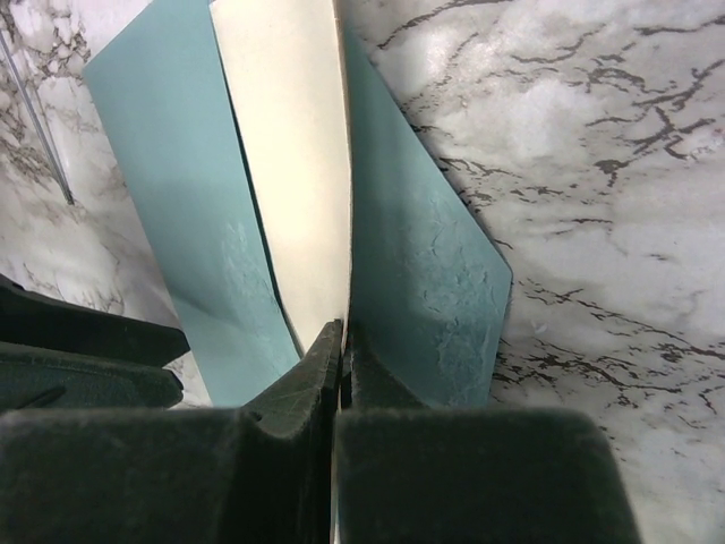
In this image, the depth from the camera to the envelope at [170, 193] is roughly 19 cm.
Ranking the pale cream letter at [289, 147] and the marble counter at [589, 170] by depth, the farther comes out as the pale cream letter.
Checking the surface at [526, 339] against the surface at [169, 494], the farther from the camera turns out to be the surface at [526, 339].
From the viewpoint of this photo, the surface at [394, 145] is 12 cm away.
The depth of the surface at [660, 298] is 10 cm.
